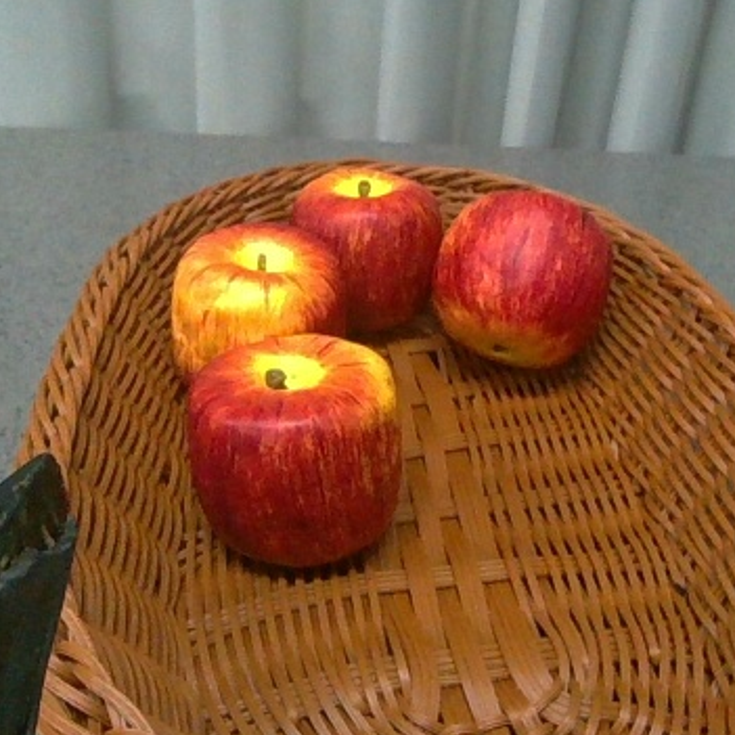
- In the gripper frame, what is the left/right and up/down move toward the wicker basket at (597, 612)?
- 7.4 centimetres right, 14.3 centimetres down.
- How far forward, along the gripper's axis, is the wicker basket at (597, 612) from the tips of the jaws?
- 9.3 centimetres.
